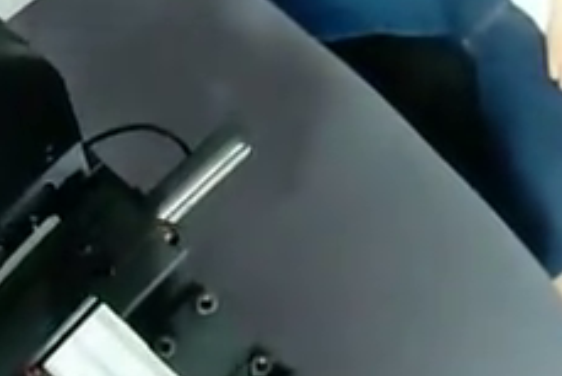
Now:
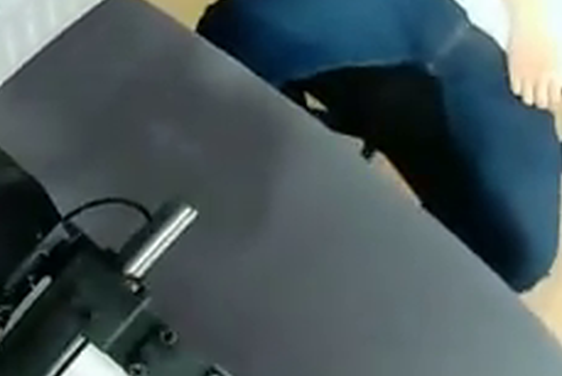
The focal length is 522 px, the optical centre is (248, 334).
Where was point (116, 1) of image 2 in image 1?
out of view
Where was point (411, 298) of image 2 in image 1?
[446, 275]
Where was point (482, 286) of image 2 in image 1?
[519, 267]
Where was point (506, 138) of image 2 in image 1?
[539, 123]
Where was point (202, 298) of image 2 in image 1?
[221, 255]
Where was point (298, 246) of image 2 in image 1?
[330, 207]
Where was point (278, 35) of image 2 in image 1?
out of view
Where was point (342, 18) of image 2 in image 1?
out of view
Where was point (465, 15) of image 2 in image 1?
out of view
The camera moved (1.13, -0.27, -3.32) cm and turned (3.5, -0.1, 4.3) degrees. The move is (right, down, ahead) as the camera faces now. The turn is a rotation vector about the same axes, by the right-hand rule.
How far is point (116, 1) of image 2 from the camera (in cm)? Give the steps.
Same point in image 1: out of view, so can't triangulate
Depth ~ 34.6 cm
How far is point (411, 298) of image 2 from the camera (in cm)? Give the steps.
Same point in image 1: (446, 275)
Lens distortion: too large to triangulate
Depth ~ 35.0 cm
